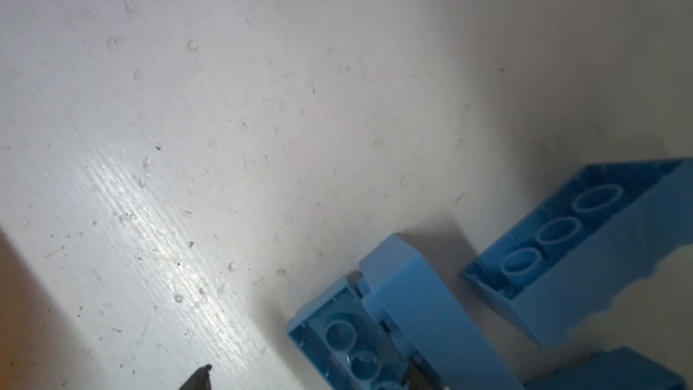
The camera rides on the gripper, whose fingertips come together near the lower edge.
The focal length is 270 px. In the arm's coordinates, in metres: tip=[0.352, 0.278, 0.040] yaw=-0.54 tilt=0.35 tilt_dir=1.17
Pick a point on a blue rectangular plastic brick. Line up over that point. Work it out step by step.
Blue rectangular plastic brick: at (593, 240)
Going straight down, the gripper lands at: (309, 356)
Gap right in the image ≈ 0.087 m
Gap up in the image ≈ 0.047 m
Image right, in the arm's axes = (cos(yaw), sin(yaw)) = (cos(-0.54), sin(-0.54)) = (0.858, -0.514)
Image up, in the arm's axes = (-sin(yaw), cos(yaw)) = (0.514, 0.858)
Move = gap right × image right + gap up × image up = 0.087 × (0.858, -0.514) + 0.047 × (0.514, 0.858) = (0.099, -0.004) m
Target = tip + move = (0.352, 0.278) + (0.099, -0.004) = (0.451, 0.274) m
Length of the move = √(0.099² + (-0.004)²) = 0.099 m
Lined up before the move (within 0.02 m)? 0.099 ≥ 0.02, so no
